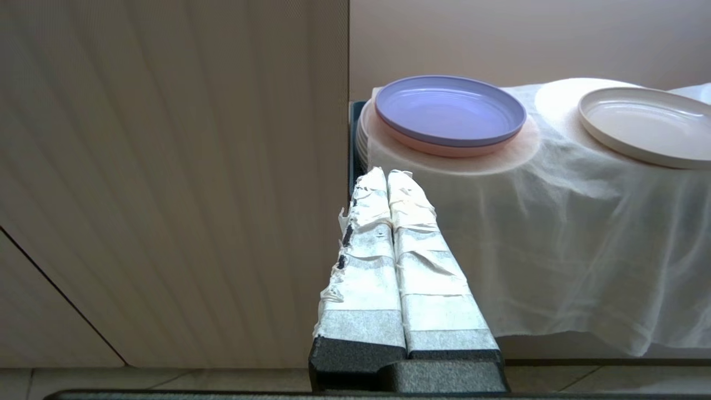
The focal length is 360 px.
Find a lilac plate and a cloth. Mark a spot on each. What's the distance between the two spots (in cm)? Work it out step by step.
Lilac plate: at (452, 111), depth ≈ 51.7 cm
Cloth: at (574, 223), depth ≈ 44.3 cm
Difference across the image ≈ 20.2 cm
Depth difference = 51.7 − 44.3 = 7.4 cm
Straight-line distance = √(difference across the image² + depth difference²) = √(20.2² + 7.4²) = 21.5 cm
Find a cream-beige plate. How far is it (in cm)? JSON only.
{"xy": [647, 123], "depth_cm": 51.1}
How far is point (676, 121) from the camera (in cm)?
51.7
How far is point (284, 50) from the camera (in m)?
0.28
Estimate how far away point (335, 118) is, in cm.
32.5
